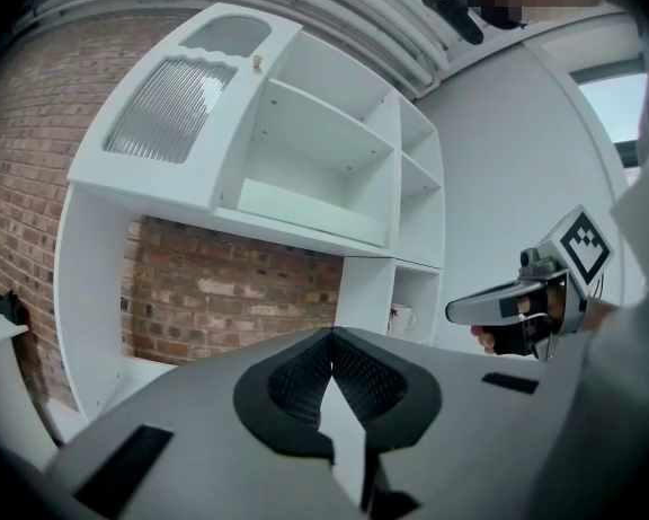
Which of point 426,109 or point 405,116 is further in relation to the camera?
point 426,109

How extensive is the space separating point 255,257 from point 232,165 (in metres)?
0.325

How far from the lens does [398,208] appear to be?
1.388ft

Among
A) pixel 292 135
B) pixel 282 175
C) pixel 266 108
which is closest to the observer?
pixel 266 108

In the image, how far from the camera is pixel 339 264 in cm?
71.4

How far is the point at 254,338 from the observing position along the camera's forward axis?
567 millimetres

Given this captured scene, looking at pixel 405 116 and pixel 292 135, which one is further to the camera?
pixel 405 116

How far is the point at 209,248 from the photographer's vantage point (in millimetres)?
489

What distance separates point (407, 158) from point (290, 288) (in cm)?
60.1

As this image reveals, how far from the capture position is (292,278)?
2.048 ft

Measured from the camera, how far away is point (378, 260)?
18.21 inches

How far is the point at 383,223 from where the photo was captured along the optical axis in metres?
0.437

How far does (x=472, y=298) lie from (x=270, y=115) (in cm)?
56.2

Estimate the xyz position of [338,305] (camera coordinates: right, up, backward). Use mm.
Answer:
(50, -164, -606)

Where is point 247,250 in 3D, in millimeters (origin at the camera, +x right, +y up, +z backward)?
(-259, 28, -545)

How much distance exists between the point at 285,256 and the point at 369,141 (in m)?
0.466

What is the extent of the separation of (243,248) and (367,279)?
41.0 centimetres

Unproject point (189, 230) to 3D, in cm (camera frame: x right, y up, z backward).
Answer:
(-42.7, 8.6, -45.7)

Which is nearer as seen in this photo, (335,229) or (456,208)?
(335,229)

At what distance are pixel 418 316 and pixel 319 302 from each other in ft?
1.289

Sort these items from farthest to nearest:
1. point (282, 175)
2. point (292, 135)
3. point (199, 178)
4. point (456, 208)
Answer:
point (456, 208) → point (282, 175) → point (292, 135) → point (199, 178)

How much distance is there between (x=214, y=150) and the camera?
210 millimetres

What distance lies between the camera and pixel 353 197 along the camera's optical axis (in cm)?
58.1
